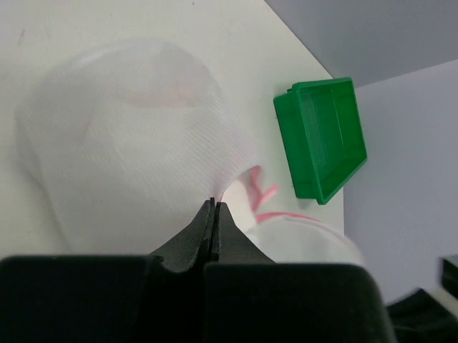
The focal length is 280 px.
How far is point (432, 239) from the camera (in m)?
0.690
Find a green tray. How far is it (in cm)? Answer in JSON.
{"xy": [317, 112], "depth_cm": 74.0}
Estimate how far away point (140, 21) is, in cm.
34.7
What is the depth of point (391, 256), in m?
0.741
